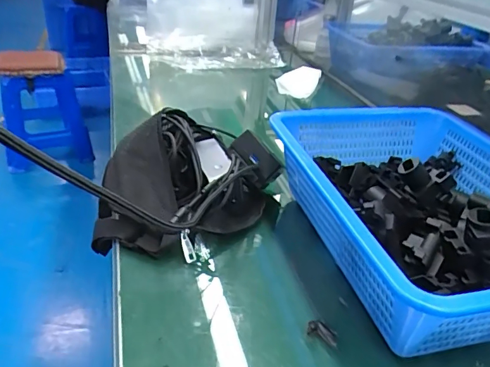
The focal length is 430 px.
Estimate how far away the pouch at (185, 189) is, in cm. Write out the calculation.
Edge pixels: (103, 174), (280, 174)
Actual span ≈ 23.8 cm
Apparent span = 280 - 103 = 177 px
Depth = focal length · actual span / apparent span = 430 · 23.8 / 177 = 57.8 cm
